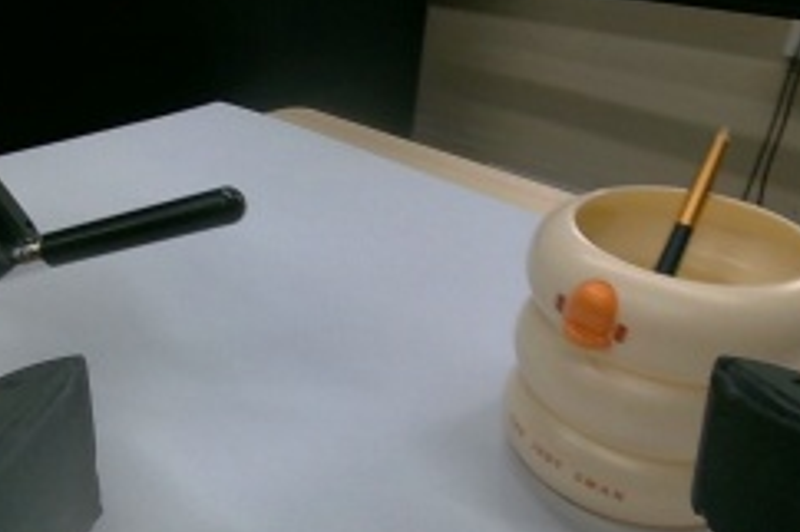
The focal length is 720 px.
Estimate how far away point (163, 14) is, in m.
0.986
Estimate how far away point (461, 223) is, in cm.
47.9
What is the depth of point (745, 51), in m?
1.274
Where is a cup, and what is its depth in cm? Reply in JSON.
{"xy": [666, 345], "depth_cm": 21.4}
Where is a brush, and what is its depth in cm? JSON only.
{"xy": [137, 226], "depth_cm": 22.7}
